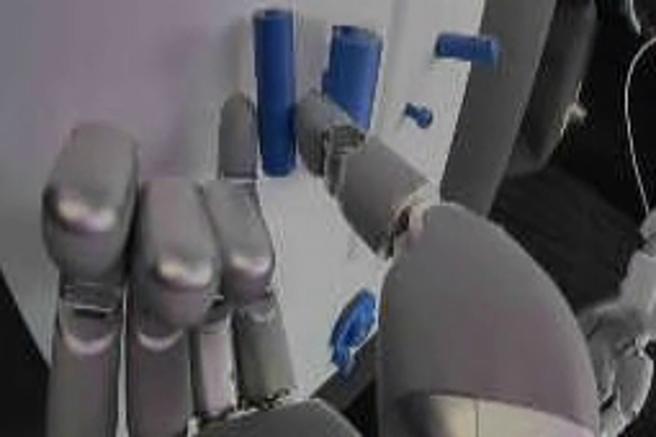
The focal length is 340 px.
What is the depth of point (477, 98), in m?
0.374
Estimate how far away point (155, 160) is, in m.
0.134
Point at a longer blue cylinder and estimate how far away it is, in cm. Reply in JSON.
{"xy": [279, 91], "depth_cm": 12.6}
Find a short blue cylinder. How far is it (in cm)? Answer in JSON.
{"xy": [353, 68], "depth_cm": 15.0}
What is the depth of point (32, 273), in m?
0.111
